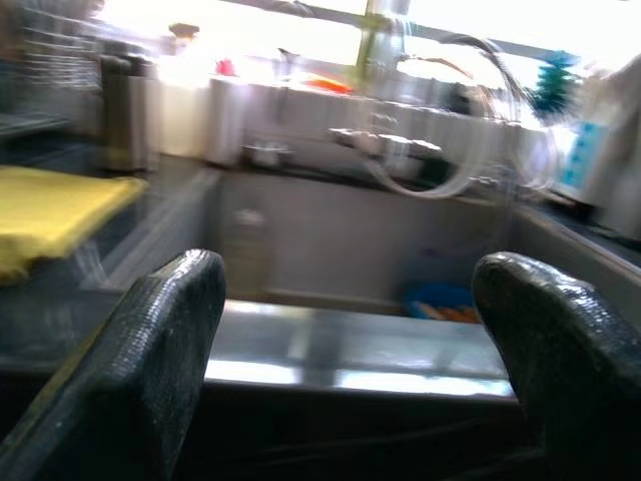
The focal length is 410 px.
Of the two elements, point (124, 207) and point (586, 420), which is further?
point (124, 207)

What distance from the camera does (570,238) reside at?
0.58 metres

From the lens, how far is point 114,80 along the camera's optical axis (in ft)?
1.55

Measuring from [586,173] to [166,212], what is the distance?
64.0 cm

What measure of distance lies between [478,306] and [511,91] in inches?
24.53

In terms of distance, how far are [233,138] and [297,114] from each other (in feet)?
0.42

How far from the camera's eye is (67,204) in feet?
1.25

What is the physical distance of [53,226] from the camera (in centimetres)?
32.7

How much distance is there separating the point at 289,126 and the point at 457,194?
322mm

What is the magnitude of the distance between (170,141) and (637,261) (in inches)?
27.28

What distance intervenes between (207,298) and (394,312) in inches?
27.15

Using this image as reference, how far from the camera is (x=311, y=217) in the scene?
27.34 inches

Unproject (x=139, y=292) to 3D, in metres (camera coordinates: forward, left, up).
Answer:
(0.072, 0.033, -0.010)

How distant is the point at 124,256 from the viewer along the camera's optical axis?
31.6cm

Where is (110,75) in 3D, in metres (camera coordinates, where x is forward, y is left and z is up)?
(0.466, 0.254, 0.194)

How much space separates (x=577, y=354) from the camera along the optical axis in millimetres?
65

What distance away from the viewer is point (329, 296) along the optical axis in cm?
76.1

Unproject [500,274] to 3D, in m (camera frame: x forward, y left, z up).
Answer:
(0.091, -0.041, -0.008)

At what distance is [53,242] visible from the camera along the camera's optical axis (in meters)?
0.29

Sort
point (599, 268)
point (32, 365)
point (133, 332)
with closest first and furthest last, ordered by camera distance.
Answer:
point (133, 332)
point (32, 365)
point (599, 268)

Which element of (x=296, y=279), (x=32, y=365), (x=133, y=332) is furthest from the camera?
(x=296, y=279)
